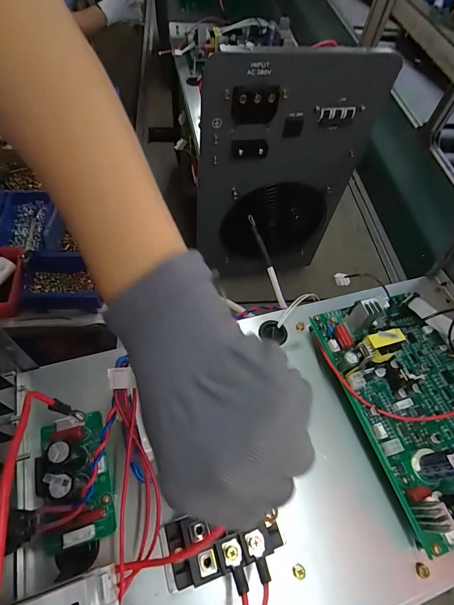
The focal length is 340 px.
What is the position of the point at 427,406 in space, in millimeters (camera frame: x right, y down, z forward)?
(181, 94, 304)

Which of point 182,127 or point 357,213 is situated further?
point 357,213

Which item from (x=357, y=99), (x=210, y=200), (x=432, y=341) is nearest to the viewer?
(x=432, y=341)

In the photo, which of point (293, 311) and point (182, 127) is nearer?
point (293, 311)

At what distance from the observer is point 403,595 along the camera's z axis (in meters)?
0.248

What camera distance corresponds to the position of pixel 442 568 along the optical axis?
0.257 metres

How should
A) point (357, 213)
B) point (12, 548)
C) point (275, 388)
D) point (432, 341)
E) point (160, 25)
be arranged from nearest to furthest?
point (275, 388) → point (12, 548) → point (432, 341) → point (357, 213) → point (160, 25)

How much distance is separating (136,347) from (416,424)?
0.867 ft

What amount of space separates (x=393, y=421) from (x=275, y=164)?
0.394 metres

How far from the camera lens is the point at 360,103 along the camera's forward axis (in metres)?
0.466

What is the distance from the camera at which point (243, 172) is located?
52.3 centimetres

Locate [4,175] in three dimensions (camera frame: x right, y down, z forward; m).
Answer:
(-0.547, -0.312, 0.830)

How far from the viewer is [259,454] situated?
0.140 meters

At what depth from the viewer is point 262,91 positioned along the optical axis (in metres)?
0.421

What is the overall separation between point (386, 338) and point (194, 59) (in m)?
0.612

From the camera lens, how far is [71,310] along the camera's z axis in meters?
0.682

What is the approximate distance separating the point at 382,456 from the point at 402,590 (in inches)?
3.58

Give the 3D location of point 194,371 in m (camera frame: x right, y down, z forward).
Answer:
(-0.014, 0.031, 0.149)

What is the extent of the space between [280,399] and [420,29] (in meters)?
0.989

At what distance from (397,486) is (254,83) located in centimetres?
45.0

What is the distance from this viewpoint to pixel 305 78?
0.422 m

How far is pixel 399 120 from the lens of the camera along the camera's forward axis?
1.174 meters

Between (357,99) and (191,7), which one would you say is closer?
(357,99)
